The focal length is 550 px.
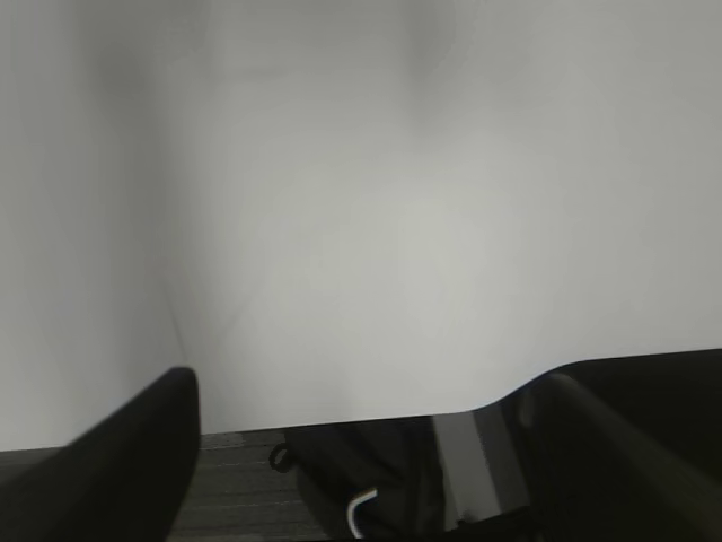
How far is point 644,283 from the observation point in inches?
9.96

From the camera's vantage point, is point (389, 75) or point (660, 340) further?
point (660, 340)

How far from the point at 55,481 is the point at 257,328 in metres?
0.20

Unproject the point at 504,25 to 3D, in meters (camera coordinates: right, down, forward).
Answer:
(0.056, -0.089, 0.219)

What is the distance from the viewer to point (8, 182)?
0.825 ft

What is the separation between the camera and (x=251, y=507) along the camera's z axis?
32.36 inches

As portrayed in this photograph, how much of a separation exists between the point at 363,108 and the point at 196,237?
0.10 m

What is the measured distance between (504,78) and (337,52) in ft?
0.22

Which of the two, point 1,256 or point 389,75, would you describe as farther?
point 1,256

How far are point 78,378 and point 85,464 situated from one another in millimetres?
240

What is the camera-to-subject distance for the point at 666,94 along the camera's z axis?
0.22 metres

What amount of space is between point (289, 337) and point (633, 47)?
19.4cm

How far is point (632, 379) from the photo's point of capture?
0.27 metres

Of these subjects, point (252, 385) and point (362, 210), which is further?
point (252, 385)

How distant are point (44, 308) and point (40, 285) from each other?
0.041 ft

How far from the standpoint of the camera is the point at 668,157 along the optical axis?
0.764 feet

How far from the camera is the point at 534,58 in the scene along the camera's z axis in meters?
0.22

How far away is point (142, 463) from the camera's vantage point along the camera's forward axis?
3.22 inches

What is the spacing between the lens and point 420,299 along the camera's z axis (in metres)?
0.26

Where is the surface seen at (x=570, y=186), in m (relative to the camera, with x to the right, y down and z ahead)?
(0.090, -0.028, 0.239)

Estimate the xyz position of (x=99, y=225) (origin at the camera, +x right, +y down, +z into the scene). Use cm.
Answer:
(-12.0, -1.3, 25.6)
